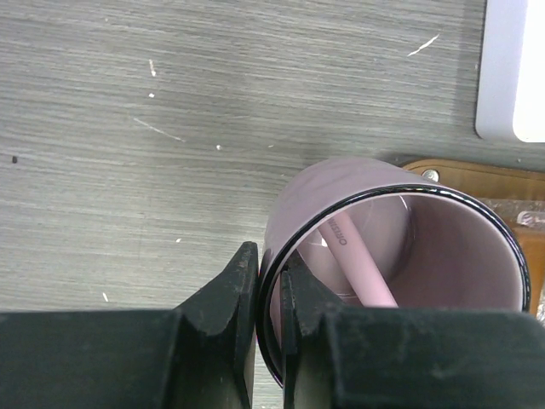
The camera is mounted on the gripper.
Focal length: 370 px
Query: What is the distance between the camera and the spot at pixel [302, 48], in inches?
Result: I'd say 9.8 in.
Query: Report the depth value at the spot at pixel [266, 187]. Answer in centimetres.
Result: That's 26.4 cm.
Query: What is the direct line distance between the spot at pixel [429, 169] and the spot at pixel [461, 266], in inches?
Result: Around 4.5 in, point to point.
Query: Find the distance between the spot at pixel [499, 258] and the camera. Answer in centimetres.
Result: The spot at pixel [499, 258] sits about 12.2 cm away.
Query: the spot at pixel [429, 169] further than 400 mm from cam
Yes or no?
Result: No.
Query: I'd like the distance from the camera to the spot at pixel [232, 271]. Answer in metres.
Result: It's 0.107 m away.
